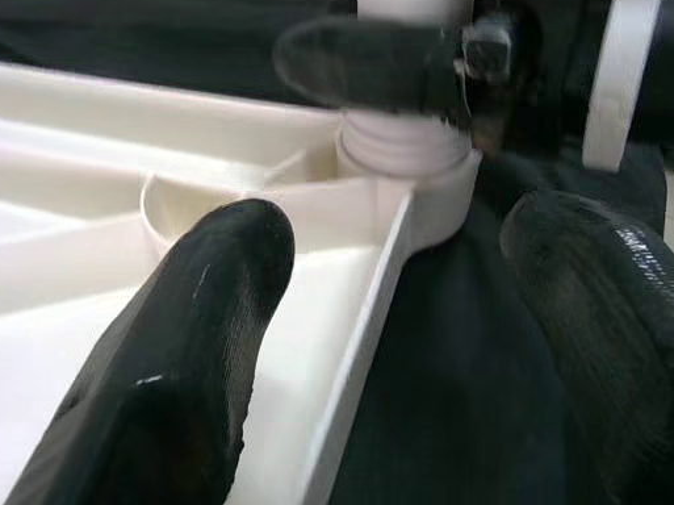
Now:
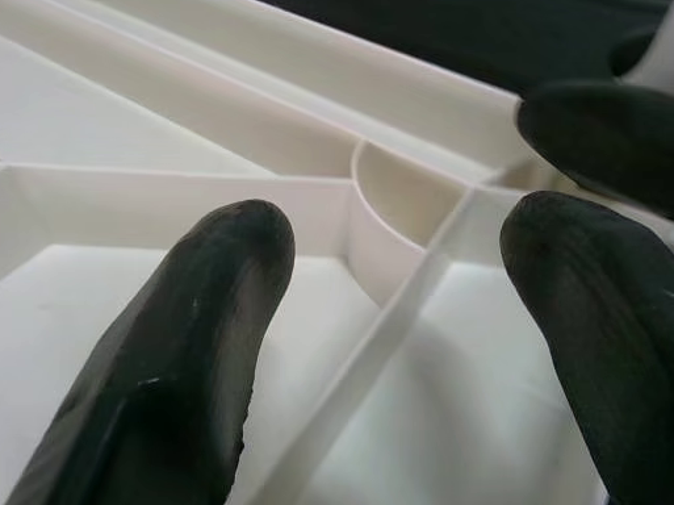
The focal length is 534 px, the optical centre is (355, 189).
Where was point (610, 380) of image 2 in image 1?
on the gripper
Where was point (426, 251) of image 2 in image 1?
hidden
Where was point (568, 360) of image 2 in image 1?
on the gripper
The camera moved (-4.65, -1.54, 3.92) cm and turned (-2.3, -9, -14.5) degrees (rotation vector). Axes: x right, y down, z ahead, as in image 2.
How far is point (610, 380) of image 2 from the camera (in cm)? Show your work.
In image 1: it moves with the camera, so can't triangulate
Estimated depth ≈ 6.6 cm
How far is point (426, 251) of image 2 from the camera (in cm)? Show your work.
In image 1: hidden, so can't triangulate
Estimated depth ≈ 14.2 cm
